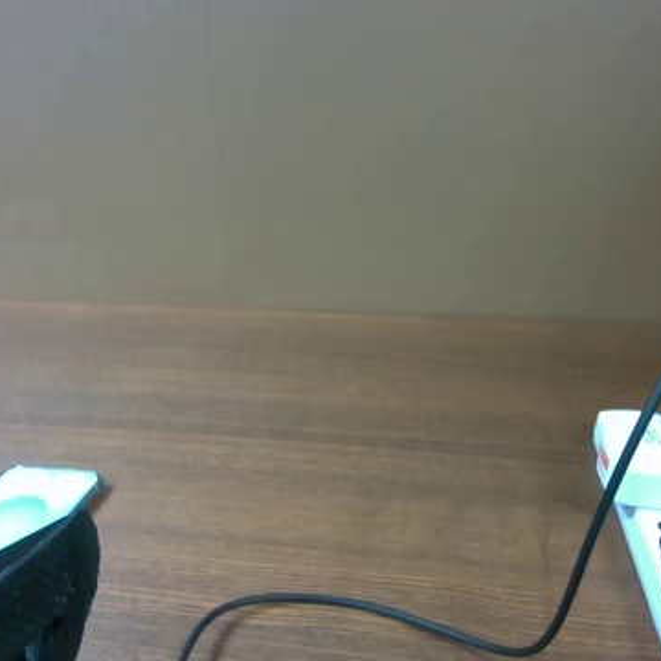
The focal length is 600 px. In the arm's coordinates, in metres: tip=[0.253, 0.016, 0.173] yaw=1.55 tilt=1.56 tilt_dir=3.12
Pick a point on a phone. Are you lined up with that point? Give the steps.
Phone: pixel (33, 496)
Where the gripper would land, going straight down: below the picture
Error right in the picture ≈ -0.218 m
Error up in the picture ≈ 0.216 m
Picture right, in the arm's axes = (cos(yaw), sin(yaw)) = (cos(1.55), sin(1.55)) = (0.021, 1.000)
Picture up, in the arm's axes = (-sin(yaw), cos(yaw)) = (-1.000, 0.021)
Move = error right × picture right + error up × picture up = -0.218 × (0.021, 1.000) + 0.216 × (-1.000, 0.021) = (-0.221, -0.213) m
Target = tip + move = (0.253, 0.016) + (-0.221, -0.213) = (0.032, -0.197) m
Length of the move = √((-0.221)² + (-0.213)²) = 0.307 m
Lined up (within 0.02 m)? 0.307 ≥ 0.02, so no
